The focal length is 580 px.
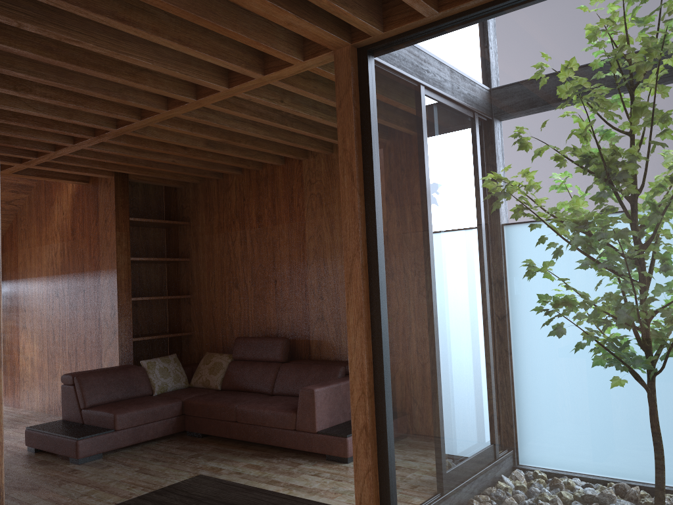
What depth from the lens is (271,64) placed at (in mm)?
3074

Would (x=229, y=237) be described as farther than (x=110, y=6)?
Yes

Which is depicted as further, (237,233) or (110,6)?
(237,233)

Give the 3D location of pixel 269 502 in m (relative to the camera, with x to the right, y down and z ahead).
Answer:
(-0.16, 0.50, 1.18)

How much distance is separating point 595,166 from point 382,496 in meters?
1.70

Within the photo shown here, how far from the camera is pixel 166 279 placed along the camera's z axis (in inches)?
247

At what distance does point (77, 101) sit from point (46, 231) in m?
3.21

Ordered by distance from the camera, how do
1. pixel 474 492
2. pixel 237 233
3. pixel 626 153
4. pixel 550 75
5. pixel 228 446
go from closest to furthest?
pixel 626 153
pixel 550 75
pixel 474 492
pixel 228 446
pixel 237 233

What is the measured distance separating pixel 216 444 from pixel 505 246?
3.08 metres

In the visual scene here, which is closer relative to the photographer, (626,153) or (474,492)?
(626,153)

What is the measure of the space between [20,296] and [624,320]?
6399mm

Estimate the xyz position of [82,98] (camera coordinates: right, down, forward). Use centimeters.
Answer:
(-157, -93, 346)

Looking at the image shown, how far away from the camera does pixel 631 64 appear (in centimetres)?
210

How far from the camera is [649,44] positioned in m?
2.07

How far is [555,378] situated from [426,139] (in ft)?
3.74

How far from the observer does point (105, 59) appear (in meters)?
2.98

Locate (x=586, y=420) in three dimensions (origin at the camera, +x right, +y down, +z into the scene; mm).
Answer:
(896, 613, 2170)

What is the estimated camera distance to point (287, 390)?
4673mm

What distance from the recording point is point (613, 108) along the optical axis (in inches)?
84.0

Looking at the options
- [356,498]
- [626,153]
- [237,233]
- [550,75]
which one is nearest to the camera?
[626,153]

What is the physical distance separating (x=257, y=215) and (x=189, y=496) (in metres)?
4.34

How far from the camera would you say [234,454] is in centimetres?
417

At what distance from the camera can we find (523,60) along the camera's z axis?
2338 millimetres
